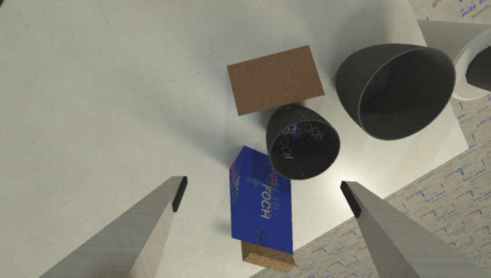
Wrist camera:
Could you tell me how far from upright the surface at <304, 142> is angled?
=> 17°
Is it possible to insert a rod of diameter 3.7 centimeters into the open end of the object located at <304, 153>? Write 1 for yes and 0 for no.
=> 1
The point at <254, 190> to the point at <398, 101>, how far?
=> 20.8 centimeters
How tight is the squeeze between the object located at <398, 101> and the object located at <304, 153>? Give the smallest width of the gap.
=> 2.2 centimeters
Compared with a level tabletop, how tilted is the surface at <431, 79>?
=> 86°
